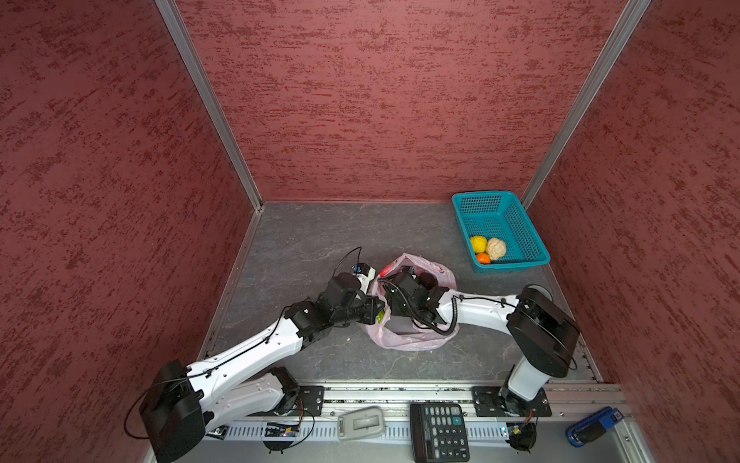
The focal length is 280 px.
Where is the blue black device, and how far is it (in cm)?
(596, 423), 69.4 cm
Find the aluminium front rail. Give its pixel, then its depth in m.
(346, 397), 0.768 m
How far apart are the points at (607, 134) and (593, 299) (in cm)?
50.3
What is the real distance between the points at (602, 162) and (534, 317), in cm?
66.7
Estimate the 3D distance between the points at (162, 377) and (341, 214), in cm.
85.0
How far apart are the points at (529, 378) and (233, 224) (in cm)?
106.9
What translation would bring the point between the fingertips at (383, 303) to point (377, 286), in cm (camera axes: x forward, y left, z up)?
-4.3, 1.5, 5.8
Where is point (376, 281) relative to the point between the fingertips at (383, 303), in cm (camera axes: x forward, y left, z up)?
-5.1, 1.8, 7.1
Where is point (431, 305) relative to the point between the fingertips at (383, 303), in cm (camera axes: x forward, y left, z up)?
-13.6, -10.8, 3.3
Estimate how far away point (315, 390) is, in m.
0.769
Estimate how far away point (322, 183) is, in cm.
118.9
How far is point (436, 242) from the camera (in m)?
1.119
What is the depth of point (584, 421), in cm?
72.1
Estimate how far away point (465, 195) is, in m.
1.146
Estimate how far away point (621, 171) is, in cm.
78.7
